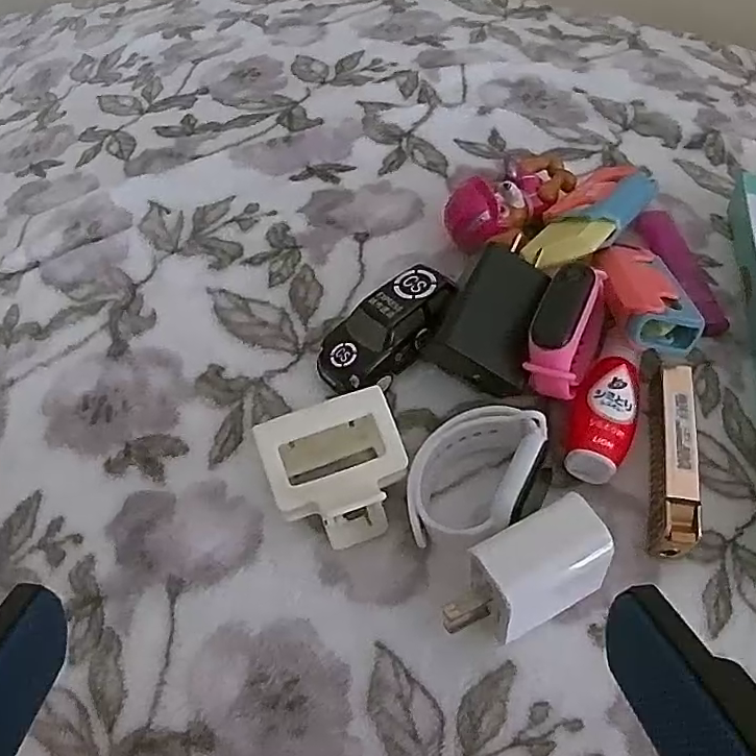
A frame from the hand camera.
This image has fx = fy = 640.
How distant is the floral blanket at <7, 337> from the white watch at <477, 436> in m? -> 0.248
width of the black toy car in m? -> 0.034
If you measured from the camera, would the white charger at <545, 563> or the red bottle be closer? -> white charger
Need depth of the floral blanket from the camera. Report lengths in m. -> 0.317
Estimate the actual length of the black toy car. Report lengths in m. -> 0.070
